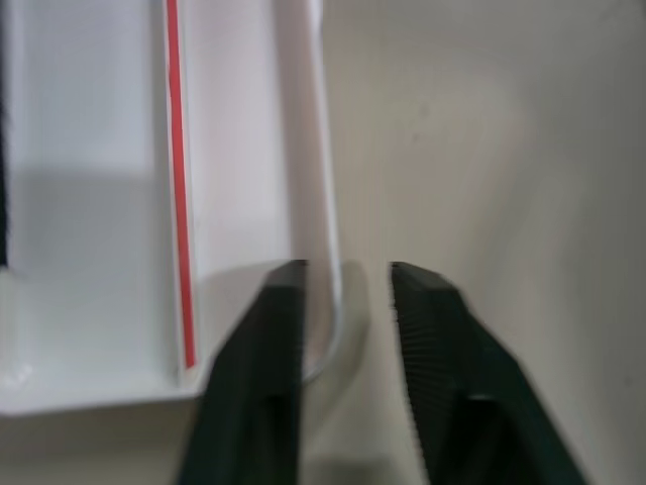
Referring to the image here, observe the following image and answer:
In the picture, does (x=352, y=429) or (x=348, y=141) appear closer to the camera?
(x=352, y=429)

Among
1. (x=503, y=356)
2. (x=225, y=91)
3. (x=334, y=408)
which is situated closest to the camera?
(x=503, y=356)

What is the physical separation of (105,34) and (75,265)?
72mm

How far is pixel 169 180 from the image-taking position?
0.115 metres

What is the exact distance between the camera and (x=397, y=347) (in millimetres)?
101

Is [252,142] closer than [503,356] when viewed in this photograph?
No

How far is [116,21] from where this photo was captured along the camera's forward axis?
12.4 centimetres

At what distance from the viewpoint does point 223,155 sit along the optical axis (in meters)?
0.118

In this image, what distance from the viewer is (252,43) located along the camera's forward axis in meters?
0.126

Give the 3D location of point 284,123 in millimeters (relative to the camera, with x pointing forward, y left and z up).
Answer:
(121, 11, 37)

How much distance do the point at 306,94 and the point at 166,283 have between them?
70mm

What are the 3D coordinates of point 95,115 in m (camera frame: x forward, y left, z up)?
(0.117, 0.067, 0.038)

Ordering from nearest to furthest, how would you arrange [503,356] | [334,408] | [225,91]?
1. [503,356]
2. [334,408]
3. [225,91]

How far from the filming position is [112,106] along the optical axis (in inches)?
4.66

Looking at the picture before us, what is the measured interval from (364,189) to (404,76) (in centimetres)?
4.2

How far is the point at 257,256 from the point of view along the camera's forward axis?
11.2cm

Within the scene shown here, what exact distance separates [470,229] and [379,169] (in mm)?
32

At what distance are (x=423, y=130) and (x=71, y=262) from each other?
111mm

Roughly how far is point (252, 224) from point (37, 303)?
66 mm

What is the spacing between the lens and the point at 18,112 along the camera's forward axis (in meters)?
0.115

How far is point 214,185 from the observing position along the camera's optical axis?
0.381 ft

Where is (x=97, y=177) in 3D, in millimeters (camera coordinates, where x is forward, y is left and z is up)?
(113, 63, 19)

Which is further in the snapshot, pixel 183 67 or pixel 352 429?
pixel 183 67
